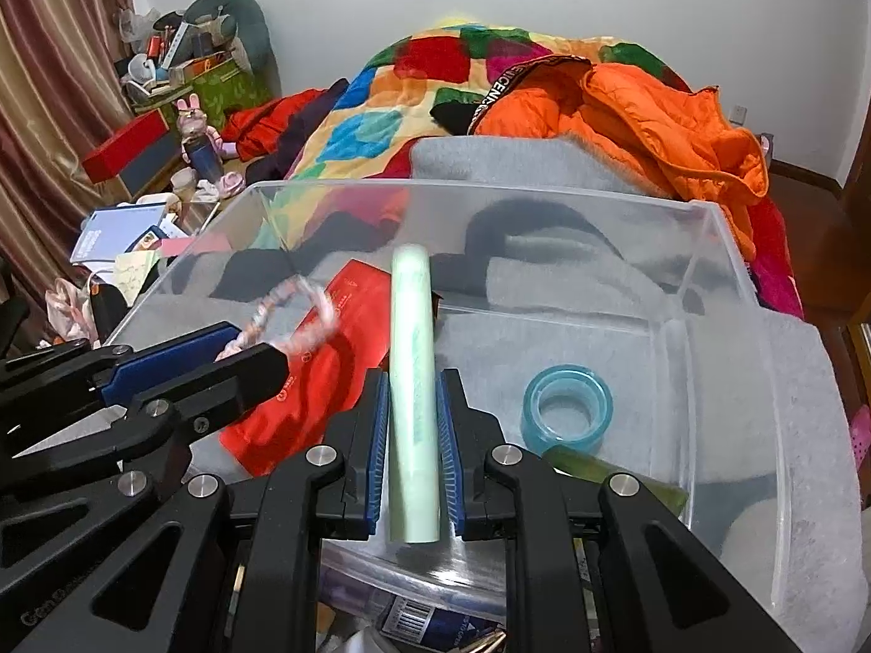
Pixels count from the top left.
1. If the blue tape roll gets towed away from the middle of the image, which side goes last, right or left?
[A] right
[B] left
B
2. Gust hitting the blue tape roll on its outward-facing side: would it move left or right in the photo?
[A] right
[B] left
B
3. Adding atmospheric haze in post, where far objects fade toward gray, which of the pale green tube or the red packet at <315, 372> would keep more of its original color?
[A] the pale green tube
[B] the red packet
A
